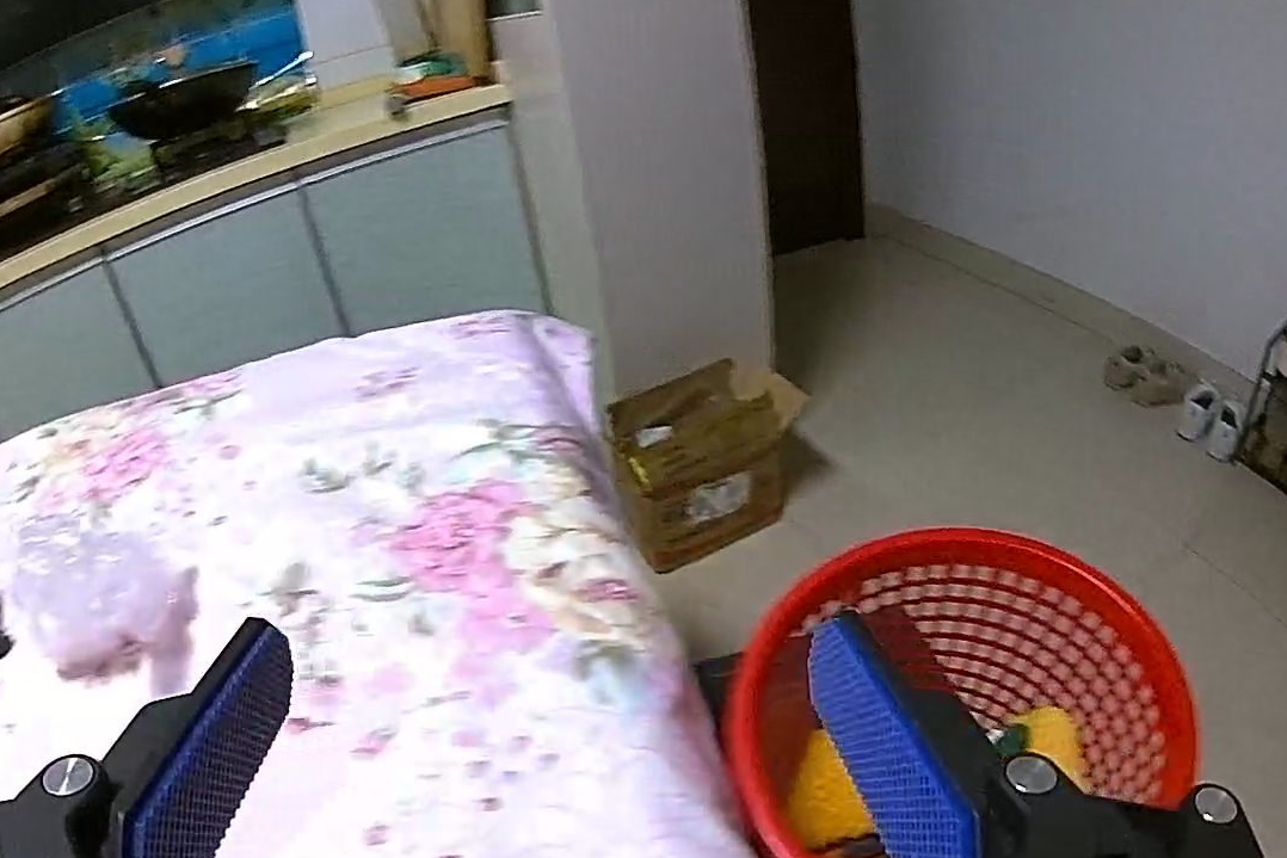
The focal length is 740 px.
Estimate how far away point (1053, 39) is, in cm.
134.4
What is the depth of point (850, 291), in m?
1.971
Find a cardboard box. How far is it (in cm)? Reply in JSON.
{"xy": [700, 443], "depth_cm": 114.4}
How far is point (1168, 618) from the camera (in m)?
0.863
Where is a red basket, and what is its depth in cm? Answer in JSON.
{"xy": [1011, 616], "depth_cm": 30.7}
